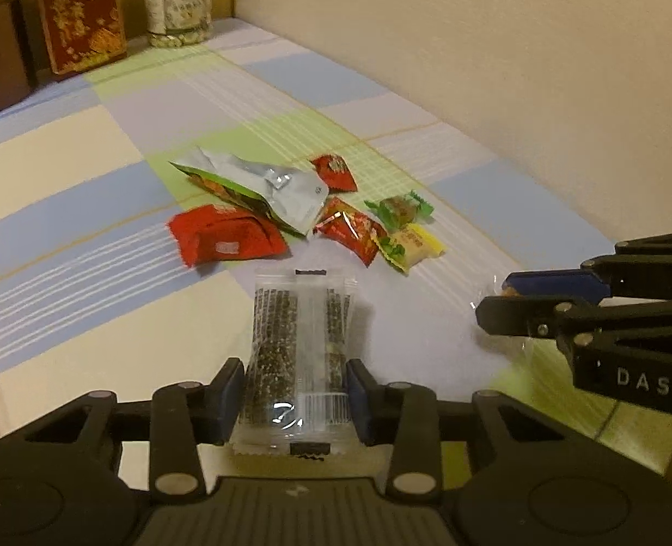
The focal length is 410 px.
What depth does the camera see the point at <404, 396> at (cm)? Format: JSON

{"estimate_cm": 10.1}

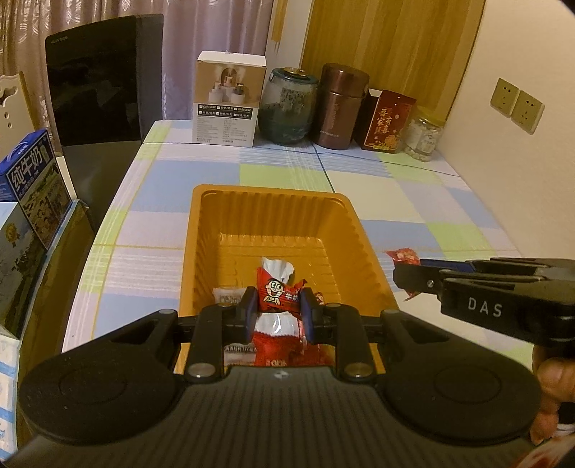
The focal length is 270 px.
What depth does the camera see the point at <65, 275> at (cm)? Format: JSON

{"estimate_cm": 64.1}

